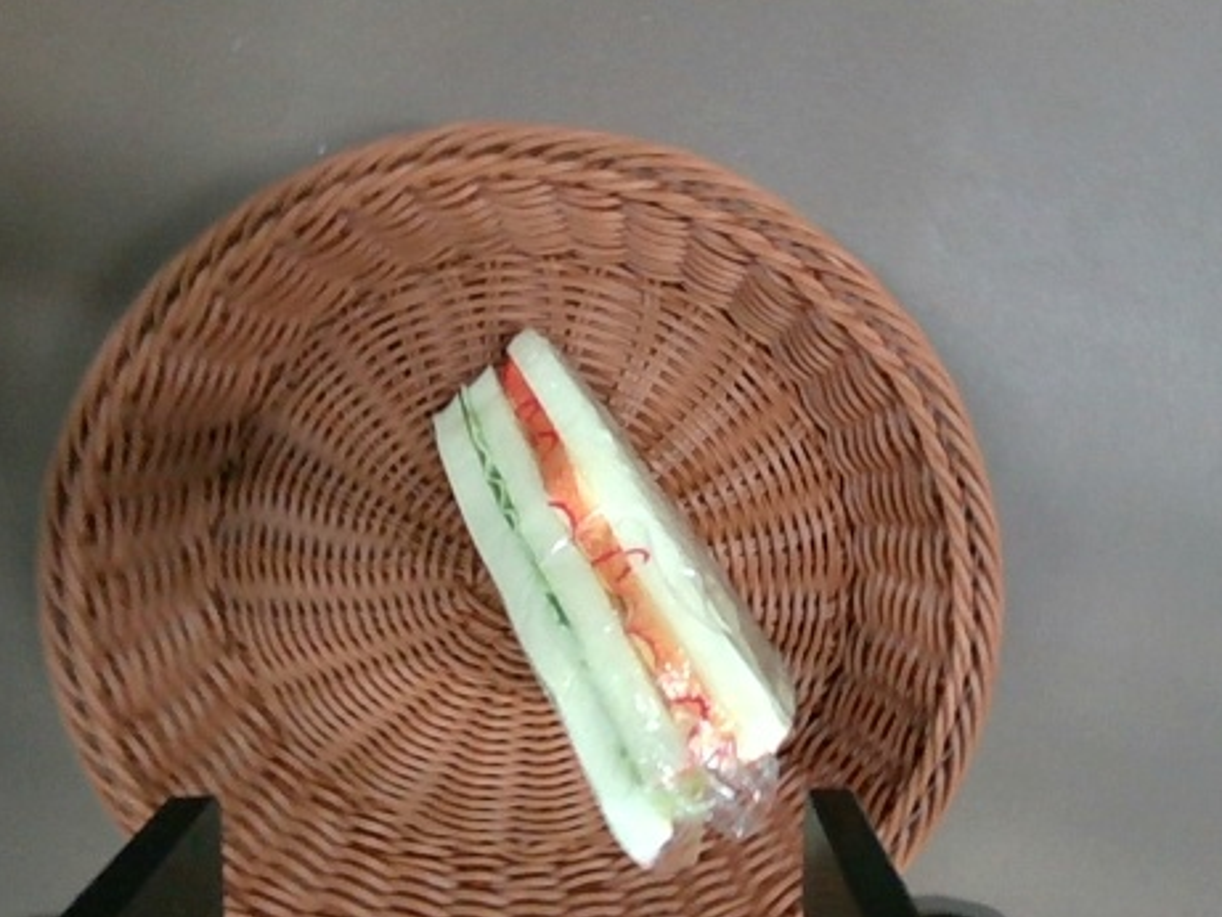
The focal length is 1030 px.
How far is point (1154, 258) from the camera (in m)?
0.349
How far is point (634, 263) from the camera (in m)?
0.330
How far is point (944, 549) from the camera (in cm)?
31.2
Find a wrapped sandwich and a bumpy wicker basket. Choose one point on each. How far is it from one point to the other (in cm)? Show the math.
Wrapped sandwich: pixel (605, 589), depth ≈ 26.8 cm
Bumpy wicker basket: pixel (231, 576), depth ≈ 34.9 cm
Offset across the image ≈ 13.2 cm
Depth offset = 34.9 − 26.8 = 8.1 cm
Distance = √(offset across the image² + depth offset²) = √(13.2² + 8.1²) = 15.5 cm
